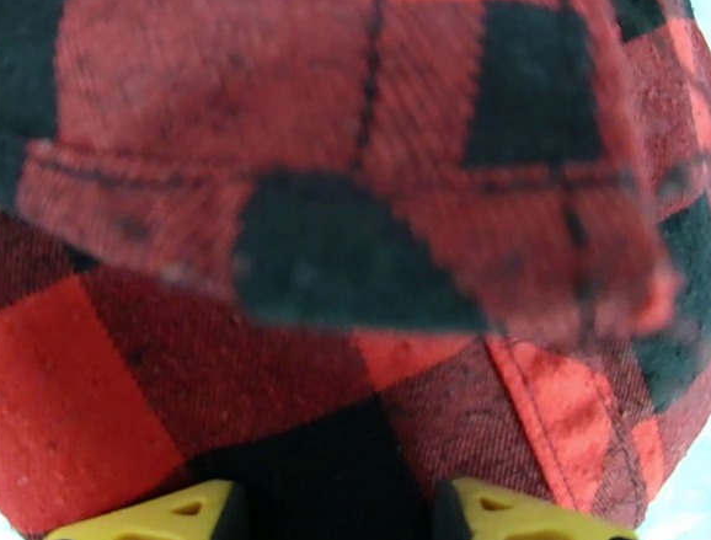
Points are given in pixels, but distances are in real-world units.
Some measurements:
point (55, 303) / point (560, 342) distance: 9 cm
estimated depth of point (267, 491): 8 cm
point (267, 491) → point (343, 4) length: 8 cm
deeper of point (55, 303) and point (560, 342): point (560, 342)
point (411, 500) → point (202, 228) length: 6 cm
